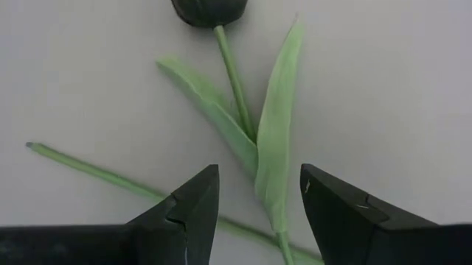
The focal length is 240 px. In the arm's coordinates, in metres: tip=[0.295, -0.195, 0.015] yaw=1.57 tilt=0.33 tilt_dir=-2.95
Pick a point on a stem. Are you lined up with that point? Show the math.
Stem: pixel (234, 80)
Going straight down, the gripper lands at: (259, 170)
Gap right in the image ≈ -0.013 m
Gap up in the image ≈ 0.047 m
Image right, in the arm's axes = (cos(yaw), sin(yaw)) = (cos(1.57), sin(1.57)) = (0.001, 1.000)
Image up, in the arm's axes = (-sin(yaw), cos(yaw)) = (-1.000, 0.001)
Move = gap right · image right + gap up · image up = -0.013 · (0.001, 1.000) + 0.047 · (-1.000, 0.001) = (-0.047, -0.013) m
New position = tip + move = (0.295, -0.195) + (-0.047, -0.013) = (0.248, -0.208) m
Length of the move = √((-0.047)² + (-0.013)²) = 0.049 m
Lined up (within 0.02 m)? 0.049 ≥ 0.02, so no
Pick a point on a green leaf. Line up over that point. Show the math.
Green leaf: pixel (274, 124)
Going straight down, the gripper lands at: (259, 170)
Gap right in the image ≈ 0.007 m
Gap up in the image ≈ 0.023 m
Image right, in the arm's axes = (cos(yaw), sin(yaw)) = (cos(1.57), sin(1.57)) = (0.001, 1.000)
Image up, in the arm's axes = (-sin(yaw), cos(yaw)) = (-1.000, 0.001)
Move = gap right · image right + gap up · image up = 0.007 · (0.001, 1.000) + 0.023 · (-1.000, 0.001) = (-0.023, 0.007) m
New position = tip + move = (0.295, -0.195) + (-0.023, 0.007) = (0.272, -0.188) m
Length of the move = √((-0.023)² + 0.007²) = 0.024 m
Lined up before the move (within 0.02 m)? 0.024 ≥ 0.02, so no
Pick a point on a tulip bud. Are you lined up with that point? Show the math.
Tulip bud: pixel (203, 13)
Going straight down, the gripper lands at: (259, 170)
Gap right in the image ≈ -0.027 m
Gap up in the image ≈ 0.075 m
Image right, in the arm's axes = (cos(yaw), sin(yaw)) = (cos(1.57), sin(1.57)) = (0.001, 1.000)
Image up, in the arm's axes = (-sin(yaw), cos(yaw)) = (-1.000, 0.001)
Move = gap right · image right + gap up · image up = -0.027 · (0.001, 1.000) + 0.075 · (-1.000, 0.001) = (-0.075, -0.027) m
New position = tip + move = (0.295, -0.195) + (-0.075, -0.027) = (0.220, -0.222) m
Length of the move = √((-0.075)² + (-0.027)²) = 0.080 m
Lined up (within 0.02 m)? 0.080 ≥ 0.02, so no
